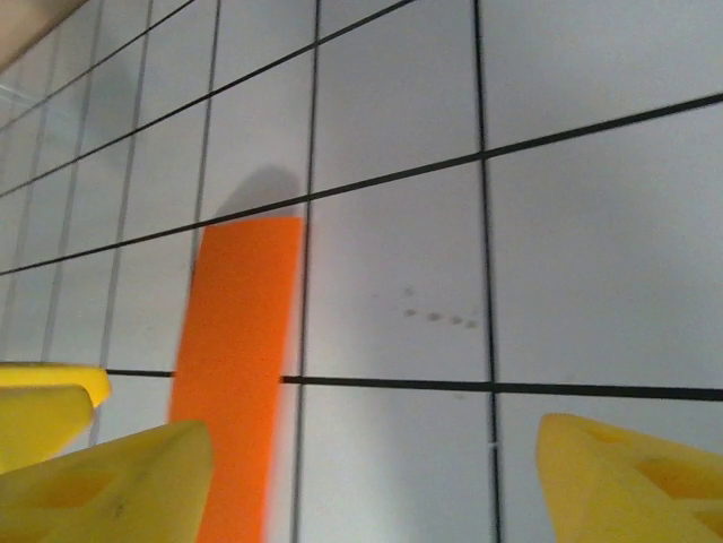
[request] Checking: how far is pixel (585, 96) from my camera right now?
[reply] ~17.8 cm.
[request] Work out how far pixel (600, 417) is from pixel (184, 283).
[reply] ~25.4 cm.
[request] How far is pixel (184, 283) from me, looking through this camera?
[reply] ~30.1 cm.
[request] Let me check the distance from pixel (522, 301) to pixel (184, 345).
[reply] ~21.2 cm.
